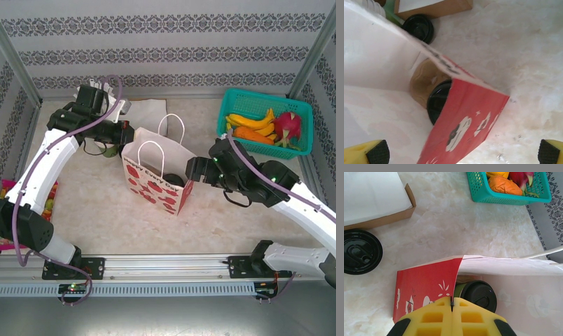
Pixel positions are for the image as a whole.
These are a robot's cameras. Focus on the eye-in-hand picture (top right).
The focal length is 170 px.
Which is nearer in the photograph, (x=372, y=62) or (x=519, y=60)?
(x=372, y=62)

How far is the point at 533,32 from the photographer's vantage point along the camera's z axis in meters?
0.339

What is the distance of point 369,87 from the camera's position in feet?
1.105

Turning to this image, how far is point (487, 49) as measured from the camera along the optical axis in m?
0.380

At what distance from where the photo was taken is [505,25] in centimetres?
36.9

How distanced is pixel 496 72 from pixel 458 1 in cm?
18.7

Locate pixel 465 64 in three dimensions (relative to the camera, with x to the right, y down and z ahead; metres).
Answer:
(0.029, -0.042, 0.400)

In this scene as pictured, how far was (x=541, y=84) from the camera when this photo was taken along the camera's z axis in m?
0.315

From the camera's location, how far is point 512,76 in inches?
13.54

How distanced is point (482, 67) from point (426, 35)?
16.7 centimetres

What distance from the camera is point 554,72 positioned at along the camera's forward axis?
1.010 feet

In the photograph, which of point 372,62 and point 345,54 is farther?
point 372,62

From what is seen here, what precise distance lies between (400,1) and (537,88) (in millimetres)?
426

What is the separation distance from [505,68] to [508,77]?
0.020m

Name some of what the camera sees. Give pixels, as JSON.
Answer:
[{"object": "red panel", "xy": [463, 130]}]

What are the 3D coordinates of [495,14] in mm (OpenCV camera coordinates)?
(97, -157, 386)

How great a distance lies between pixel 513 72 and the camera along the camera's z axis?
343mm

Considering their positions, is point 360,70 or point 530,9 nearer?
point 360,70
